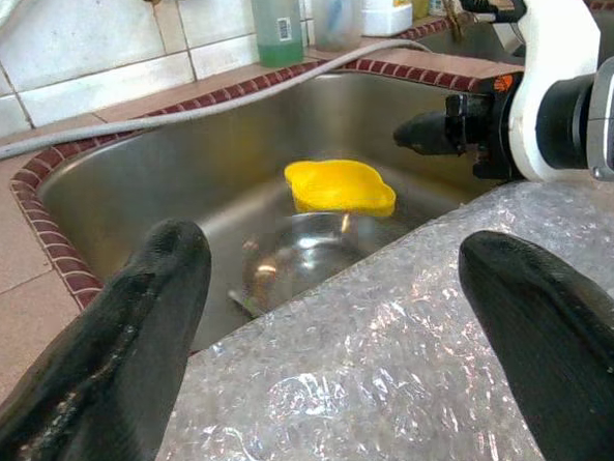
Of the two, the surface at <351, 459> and the surface at <199, 168>, which is closest to the camera?
=> The surface at <351, 459>.
What's the depth of the surface at <494, 410> in this frame (cm)?
=> Around 12 centimetres.
What is the direct line distance between the surface at <494, 410> and the surface at <351, 459> (cm)?
=> Around 4 centimetres.
Estimate the distance from the camera to the surface at <481, 456>. Answer in cm.
=> Around 11 centimetres.
In this picture, how far from the camera is the surface at <521, 253> (cm)?
=> Around 8 centimetres.
Going by depth from the camera, is the surface at <326, 194> the nearer one relative to the surface at <508, 287>? (yes/no)
=> No.
